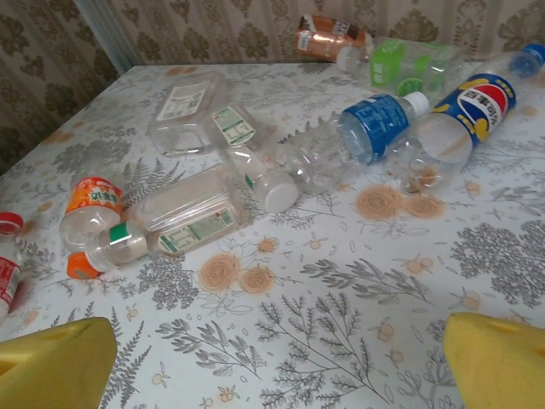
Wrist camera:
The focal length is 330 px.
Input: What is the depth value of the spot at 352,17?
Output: From the viewpoint of this photo, the spot at 352,17 is 506 millimeters away.
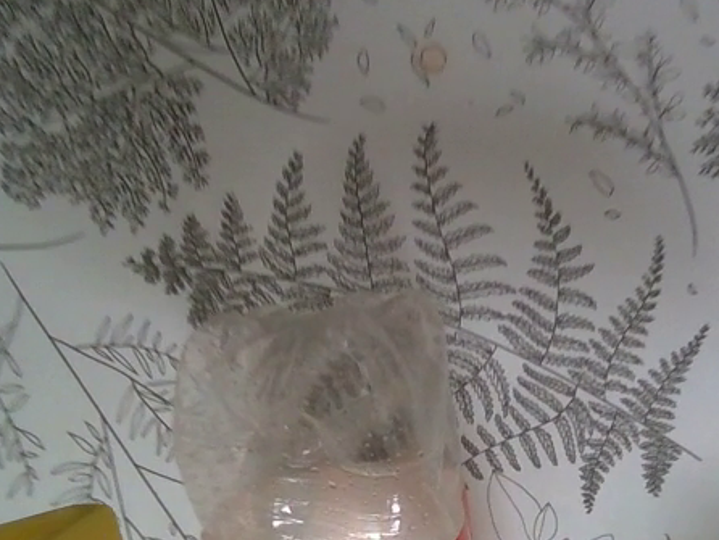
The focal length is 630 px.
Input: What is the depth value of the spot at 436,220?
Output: From the viewpoint of this photo, the spot at 436,220 is 173 millimeters away.
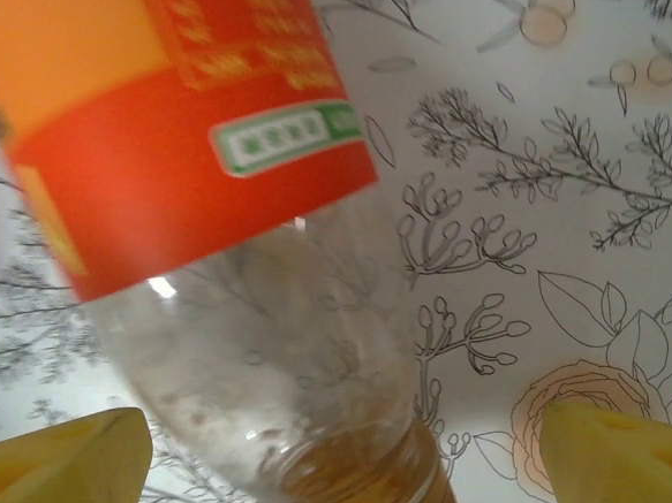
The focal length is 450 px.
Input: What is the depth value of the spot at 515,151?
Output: From the viewpoint of this photo, the spot at 515,151 is 110 millimeters away.
